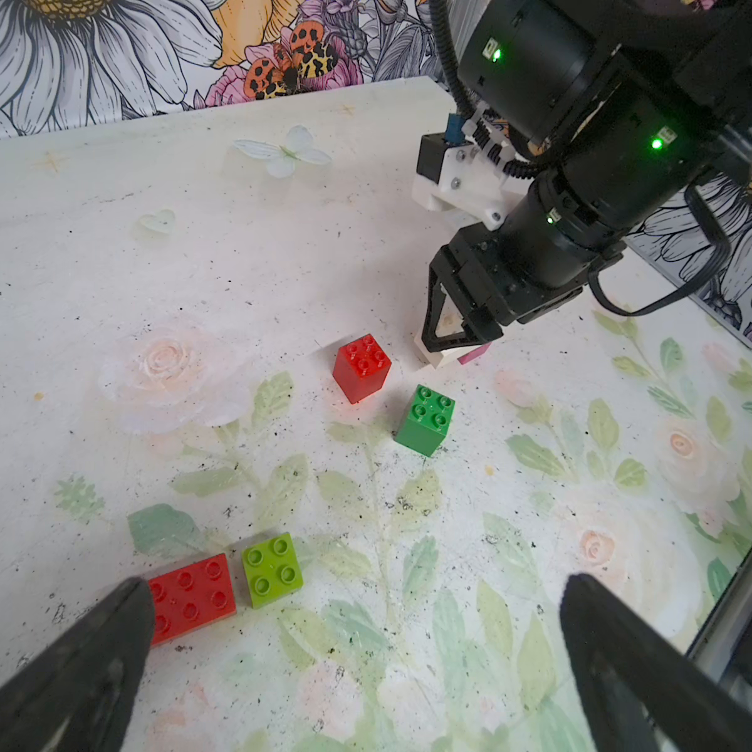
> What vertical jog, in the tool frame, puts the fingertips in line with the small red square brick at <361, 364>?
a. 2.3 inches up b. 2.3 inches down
b
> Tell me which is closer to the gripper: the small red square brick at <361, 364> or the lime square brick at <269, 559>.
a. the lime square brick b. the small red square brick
a
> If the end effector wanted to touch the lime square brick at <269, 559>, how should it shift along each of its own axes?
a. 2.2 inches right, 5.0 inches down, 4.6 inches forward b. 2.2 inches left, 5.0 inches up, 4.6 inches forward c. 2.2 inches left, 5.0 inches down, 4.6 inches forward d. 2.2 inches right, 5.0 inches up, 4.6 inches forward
c
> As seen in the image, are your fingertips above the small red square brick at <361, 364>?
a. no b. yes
a
